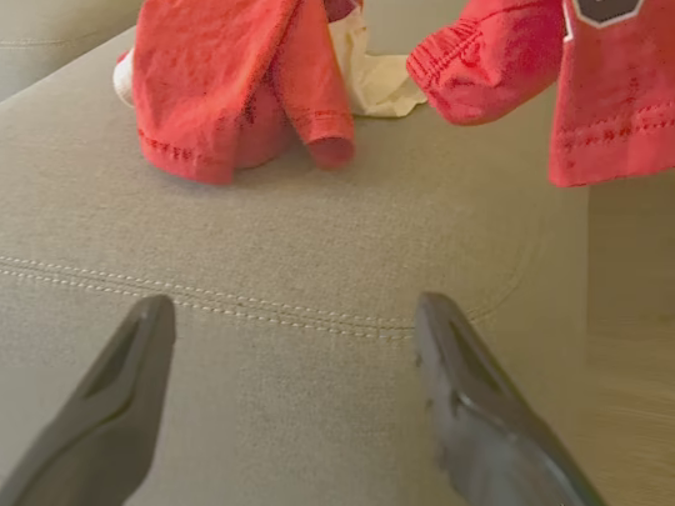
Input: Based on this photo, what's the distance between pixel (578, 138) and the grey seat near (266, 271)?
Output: about 205 millimeters
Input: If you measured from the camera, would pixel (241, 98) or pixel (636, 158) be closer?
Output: pixel (636, 158)
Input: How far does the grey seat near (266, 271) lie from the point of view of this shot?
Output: about 343 millimeters
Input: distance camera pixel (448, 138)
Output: about 414 millimeters
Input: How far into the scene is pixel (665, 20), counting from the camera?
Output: about 154 millimeters
